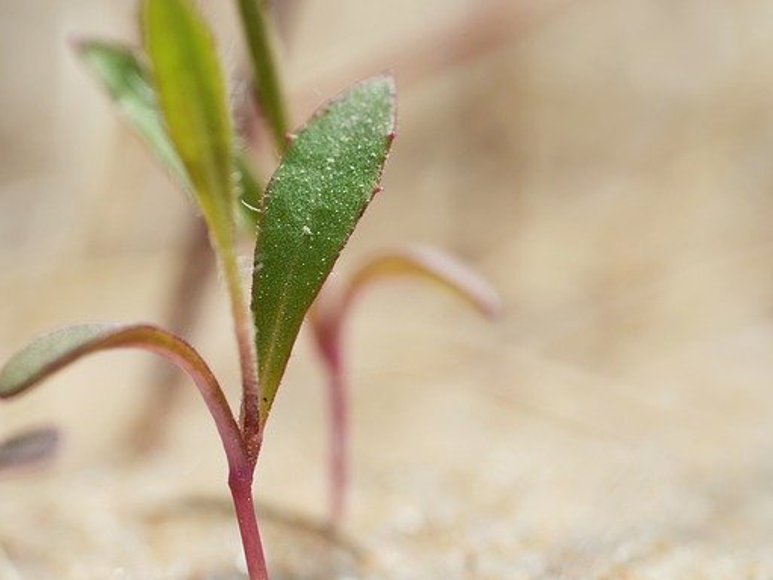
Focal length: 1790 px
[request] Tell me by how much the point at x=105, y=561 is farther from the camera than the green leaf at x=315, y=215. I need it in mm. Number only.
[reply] 24
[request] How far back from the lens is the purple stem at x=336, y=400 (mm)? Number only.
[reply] 92
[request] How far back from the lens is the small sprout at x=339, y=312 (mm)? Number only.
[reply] 90
